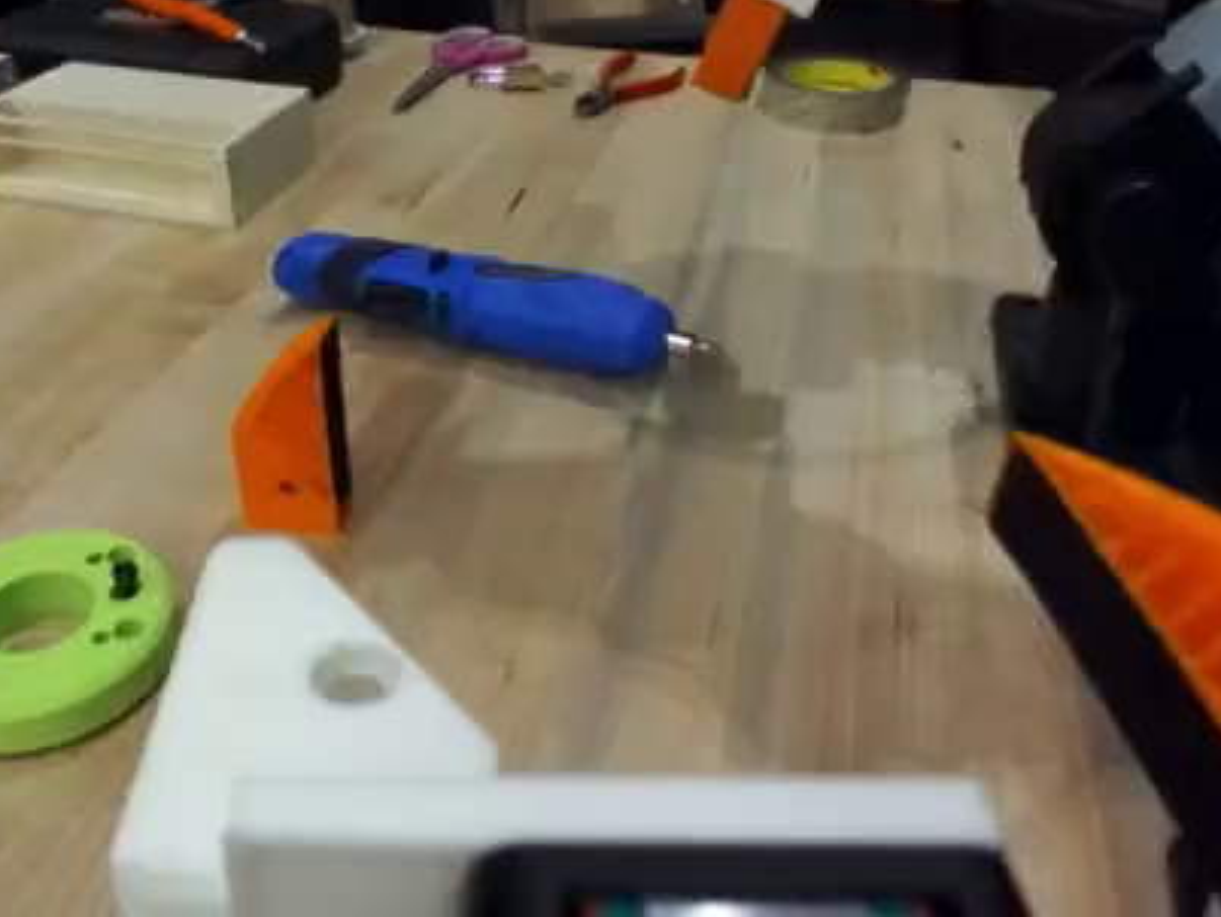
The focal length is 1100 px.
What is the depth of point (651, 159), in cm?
75.3
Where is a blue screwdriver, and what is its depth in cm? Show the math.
Pixel: (542, 314)
Opposite edges: (274, 261), (715, 349)
Apparent size = sqrt((715 - 274)^2 + (349 - 261)^2) = 450 px
True size ≈ 22.5 cm
Distance from the camera = focal length * true size / apparent size = 1100 * 22.5 / 450 = 55.0 cm
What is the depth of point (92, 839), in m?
0.32
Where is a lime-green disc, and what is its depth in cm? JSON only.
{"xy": [34, 630], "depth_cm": 38.2}
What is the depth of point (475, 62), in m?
0.92
